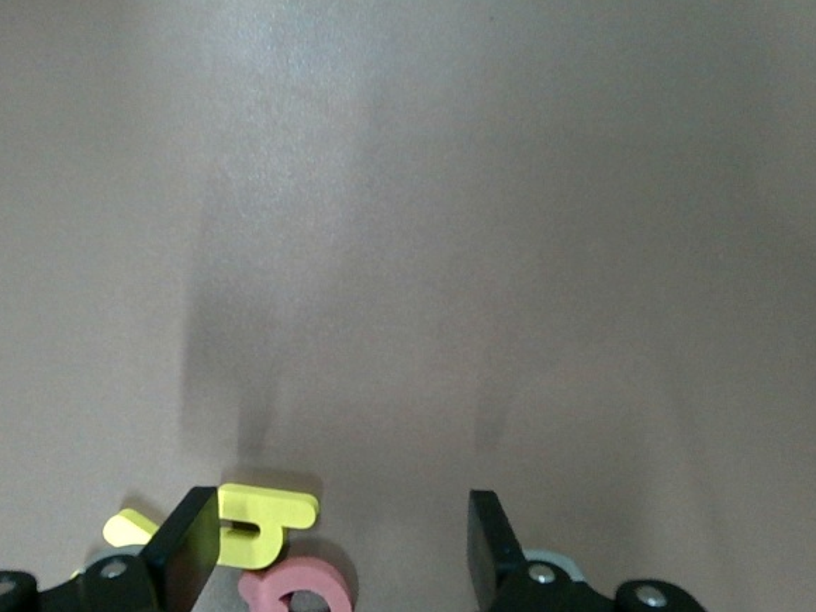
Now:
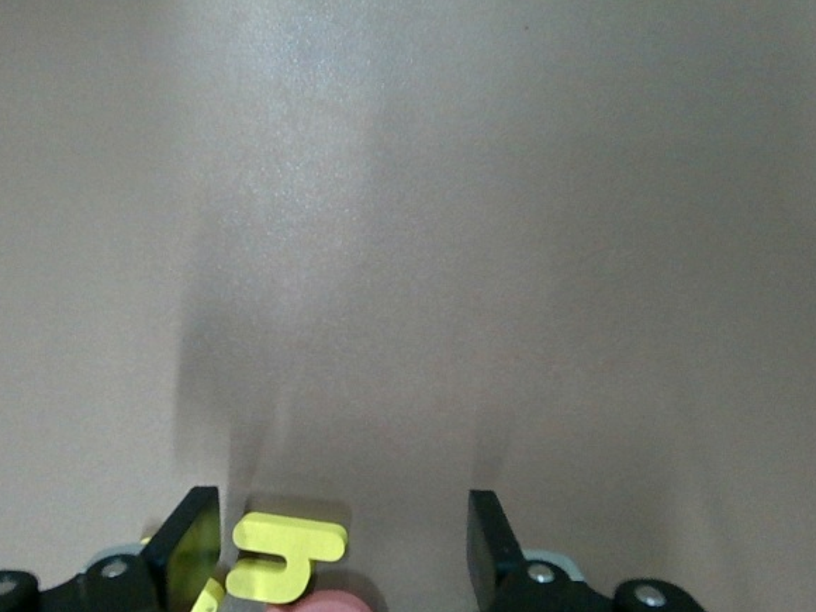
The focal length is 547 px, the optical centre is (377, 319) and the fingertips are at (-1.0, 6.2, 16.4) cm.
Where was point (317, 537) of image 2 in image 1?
[289, 506]
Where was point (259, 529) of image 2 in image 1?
[234, 499]
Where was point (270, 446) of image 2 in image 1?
[263, 431]
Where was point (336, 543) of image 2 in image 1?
[308, 512]
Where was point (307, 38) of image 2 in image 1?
[280, 26]
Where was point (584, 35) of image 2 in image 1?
[547, 27]
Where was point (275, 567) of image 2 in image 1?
[249, 535]
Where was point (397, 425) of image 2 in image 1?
[386, 414]
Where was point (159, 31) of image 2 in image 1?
[135, 17]
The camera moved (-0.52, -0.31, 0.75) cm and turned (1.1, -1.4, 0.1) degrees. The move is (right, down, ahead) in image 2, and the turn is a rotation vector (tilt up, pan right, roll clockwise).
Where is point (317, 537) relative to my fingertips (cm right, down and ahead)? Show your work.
In image 1: (289, 506)
Lens distortion: small
Corrected for the turn = (289, 506) rotated by (-1.1, 1.4, -0.1) degrees = (302, 517)
Disparity in y = 517 − 537 = -20 px
Pixels from centre = 517 − 319 = 198 px
Depth = (focal length × move down − pixels from centre × move ahead) / disparity = (547 × (-0.31) − 198 × 0.75) / (-20) = (-169.57 − 148.5) / (-20) = -318.07 / (-20) = 15.9 cm
Right of the camera = (x − centre x) × depth / focal length = (317 − 377) × 15.9 / 547 = -1.7 cm
Down from the camera = (y − centre y) × depth / focal length = (537 − 319) × 15.9 / 547 = 6.3 cm
Offset = (right, down, depth) − fingertips = (-1.7, 6.3, 15.9) − (-1.0, 6.2, 16.4) = (-0.7, 0.1, -0.5) cm
Between the fingers? yes
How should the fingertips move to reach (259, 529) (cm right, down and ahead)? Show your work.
In image 1: (234, 499)
Lens distortion: small
Corrected for the turn = (234, 499) rotated by (-1.1, 1.4, -0.1) degrees = (248, 510)
Disparity in y = 510 − 529 = -19 px
Pixels from centre = 510 − 319 = 191 px
Depth = (focal length × move down − pixels from centre × move ahead) / disparity = (547 × (-0.31) − 191 × 0.75) / (-19) = (-169.57 − 143.25) / (-19) = -312.82 / (-19) = 16.5 cm
Right of the camera = (x − centre x) × depth / focal length = (259 − 377) × 16.5 / 547 = -3.6 cm
Down from the camera = (y − centre y) × depth / focal length = (529 − 319) × 16.5 / 547 = 6.3 cm
Offset = (right, down, depth) − fingertips = (-3.6, 6.3, 16.5) − (-1.0, 6.2, 16.4) = (-2.6, 0.1, 0.1) cm
Between the fingers? maybe
